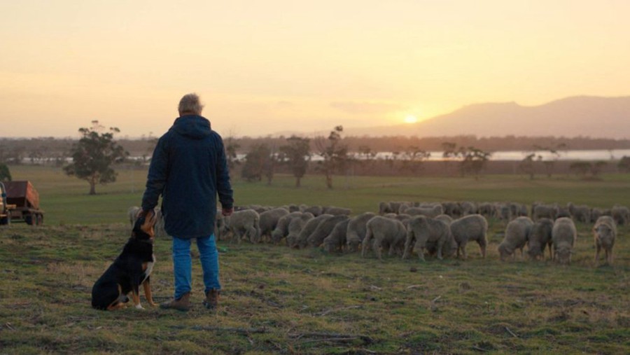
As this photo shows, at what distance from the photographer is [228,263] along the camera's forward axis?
1450 centimetres

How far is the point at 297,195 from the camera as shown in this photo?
56188mm

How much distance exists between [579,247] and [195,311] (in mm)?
17625

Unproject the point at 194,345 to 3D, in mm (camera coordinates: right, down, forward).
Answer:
(-1265, 1759, 6848)

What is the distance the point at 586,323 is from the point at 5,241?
1322 centimetres

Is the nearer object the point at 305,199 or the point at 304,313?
the point at 304,313

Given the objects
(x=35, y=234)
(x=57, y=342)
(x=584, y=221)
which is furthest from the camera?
(x=584, y=221)

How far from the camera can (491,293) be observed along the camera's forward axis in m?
12.1

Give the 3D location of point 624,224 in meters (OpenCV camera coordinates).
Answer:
(15.63, 2.37, 33.06)

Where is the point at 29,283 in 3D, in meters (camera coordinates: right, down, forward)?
(-4.34, 1.61, 9.92)

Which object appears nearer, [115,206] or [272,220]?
[272,220]

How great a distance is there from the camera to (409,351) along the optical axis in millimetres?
7375

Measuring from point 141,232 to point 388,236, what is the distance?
1125 centimetres

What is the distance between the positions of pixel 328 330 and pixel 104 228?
17877 mm

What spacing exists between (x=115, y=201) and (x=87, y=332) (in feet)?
148

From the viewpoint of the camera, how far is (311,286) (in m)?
11.6

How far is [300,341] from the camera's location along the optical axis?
7.40m

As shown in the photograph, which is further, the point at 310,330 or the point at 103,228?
the point at 103,228

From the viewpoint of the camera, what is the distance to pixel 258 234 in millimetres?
22047

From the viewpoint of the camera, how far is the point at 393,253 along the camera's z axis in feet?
63.6

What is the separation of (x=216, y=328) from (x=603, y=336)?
16.6 feet

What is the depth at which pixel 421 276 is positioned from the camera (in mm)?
14359

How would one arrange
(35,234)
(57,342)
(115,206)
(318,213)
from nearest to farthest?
(57,342) < (35,234) < (318,213) < (115,206)
